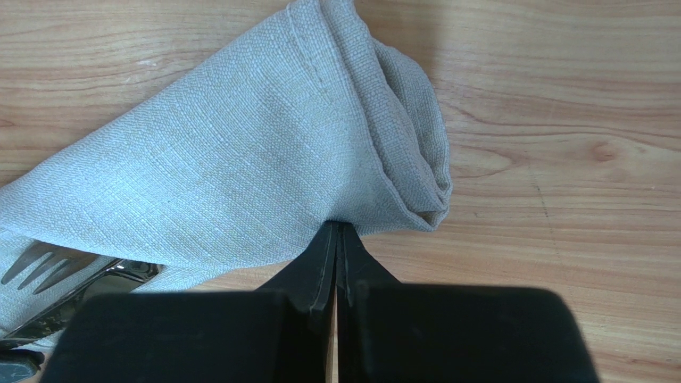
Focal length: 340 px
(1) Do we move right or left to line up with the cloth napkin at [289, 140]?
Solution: left
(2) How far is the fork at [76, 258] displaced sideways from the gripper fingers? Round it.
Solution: 13 cm left
